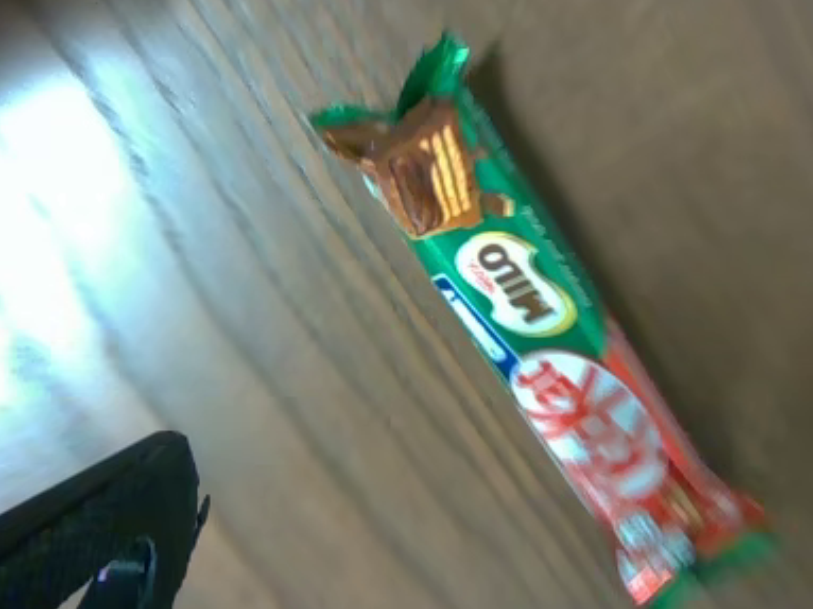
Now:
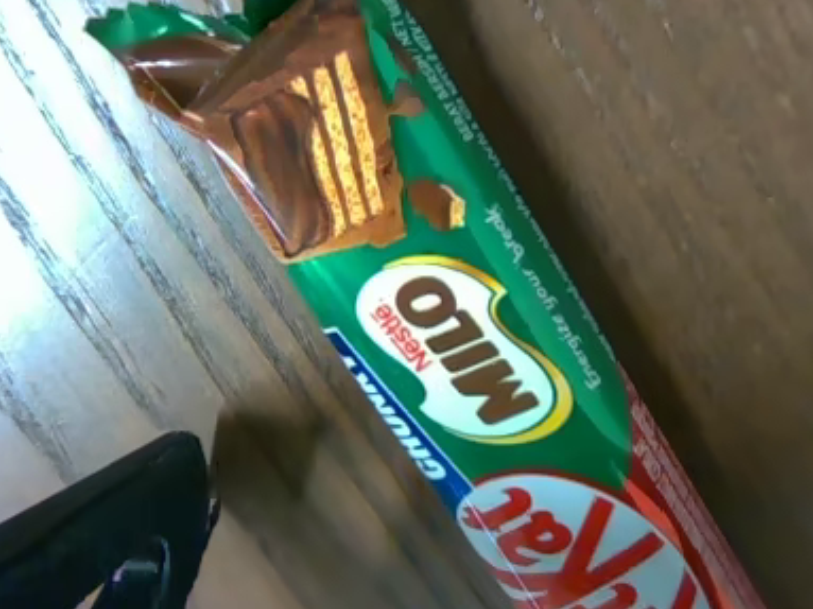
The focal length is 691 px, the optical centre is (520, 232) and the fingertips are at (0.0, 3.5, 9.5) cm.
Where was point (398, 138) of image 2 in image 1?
[476, 170]
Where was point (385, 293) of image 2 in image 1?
[471, 253]
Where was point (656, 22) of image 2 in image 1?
[612, 102]
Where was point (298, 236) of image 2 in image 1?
[424, 223]
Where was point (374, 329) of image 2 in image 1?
[466, 273]
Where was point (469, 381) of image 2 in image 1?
[518, 301]
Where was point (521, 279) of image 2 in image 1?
[543, 244]
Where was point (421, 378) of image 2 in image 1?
[491, 300]
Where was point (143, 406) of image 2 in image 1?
[315, 339]
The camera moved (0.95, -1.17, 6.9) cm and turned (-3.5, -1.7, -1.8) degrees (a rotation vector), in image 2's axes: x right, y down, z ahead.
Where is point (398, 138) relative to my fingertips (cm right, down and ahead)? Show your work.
In image 1: (476, 170)
Lens distortion: small
With the camera's turn undone = (476, 170) rotated by (3.5, 1.7, 1.8) degrees = (499, 126)
Disparity in x = 499 − 398 = 101 px
Pixels from centre = 499 − 520 = -21 px
Depth = (focal length × move right − pixels from centre × move ahead) ÷ disparity = (691 × 0.95 − (-21) × 6.9) ÷ 101 = (656.45 − (-144.9)) ÷ 101 = 801.35 ÷ 101 = 7.9 cm
Right of the camera = (x − centre x) × depth ÷ focal length = (398 − 520) × 7.9 ÷ 691 = -1.4 cm
Down from the camera = (y − centre y) × depth ÷ focal length = (138 − 232) × 7.9 ÷ 691 = -1.1 cm
From the fingertips = (right, down, depth) − fingertips = (-1.4, -1.1, 7.9) − (0.0, 3.5, 9.5) = (-1.4, -4.6, -1.6) cm
Is that point where the fingertips would close? no
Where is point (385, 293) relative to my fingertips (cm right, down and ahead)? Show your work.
In image 1: (471, 253)
Lens distortion: small
With the camera's turn undone = (471, 253) rotated by (3.5, 1.7, 1.8) degrees = (492, 210)
Disparity in x = 492 − 385 = 107 px
Pixels from centre = 492 − 520 = -28 px
Depth = (focal length × move right − pixels from centre × move ahead) ÷ disparity = (691 × 0.95 − (-28) × 6.9) ÷ 107 = (656.45 − (-193.2)) ÷ 107 = 849.65 ÷ 107 = 7.9 cm
Right of the camera = (x − centre x) × depth ÷ focal length = (385 − 520) × 7.9 ÷ 691 = -1.5 cm
Down from the camera = (y − centre y) × depth ÷ focal length = (293 − 232) × 7.9 ÷ 691 = 0.7 cm
From the fingertips = (right, down, depth) − fingertips = (-1.5, 0.7, 7.9) − (0.0, 3.5, 9.5) = (-1.5, -2.8, -1.6) cm
Is that point where the fingertips would close? no
